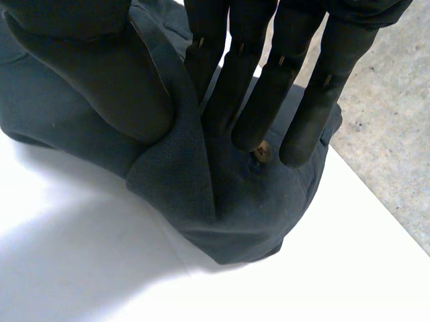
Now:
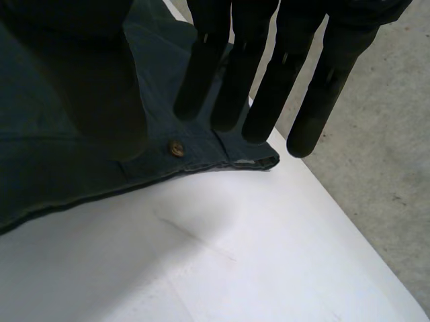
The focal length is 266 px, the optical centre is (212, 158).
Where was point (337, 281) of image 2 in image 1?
[384, 289]
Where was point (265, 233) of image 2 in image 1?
[305, 242]
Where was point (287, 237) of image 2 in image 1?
[327, 243]
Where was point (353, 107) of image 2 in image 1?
[393, 92]
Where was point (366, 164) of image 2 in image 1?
[409, 153]
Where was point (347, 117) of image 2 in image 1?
[387, 104]
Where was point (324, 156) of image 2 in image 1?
[361, 147]
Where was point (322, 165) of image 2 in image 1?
[359, 156]
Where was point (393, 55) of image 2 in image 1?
out of view
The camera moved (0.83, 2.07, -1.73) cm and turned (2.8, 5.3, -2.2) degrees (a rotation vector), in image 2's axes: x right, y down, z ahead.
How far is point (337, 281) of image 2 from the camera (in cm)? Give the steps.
Match in image 1: (384, 289)
Lens distortion: small
Without the rotation = (384, 289) rotated by (-2.8, -5.3, 2.2) degrees = (350, 304)
Shift in y = 304 - 281 = 23 px
Pixels from centre = 304 - 158 = 146 px
Depth = (focal length * move down - pixels from centre * move ahead) / shift = (266 * 2.07 - 146 * (-1.73)) / 23 = (550.62 - (-252.58)) / 23 = 803.2 / 23 = 34.9 cm
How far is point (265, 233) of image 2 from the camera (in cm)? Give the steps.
Match in image 1: (305, 242)
Lens distortion: small
Without the rotation = (305, 242) rotated by (-2.8, -5.3, 2.2) degrees = (276, 257)
Shift in y = 257 - 233 = 24 px
Pixels from centre = 257 - 158 = 99 px
Depth = (focal length * move down - pixels from centre * move ahead) / shift = (266 * 2.07 - 99 * (-1.73)) / 24 = (550.62 - (-171.27)) / 24 = 721.89 / 24 = 30.1 cm
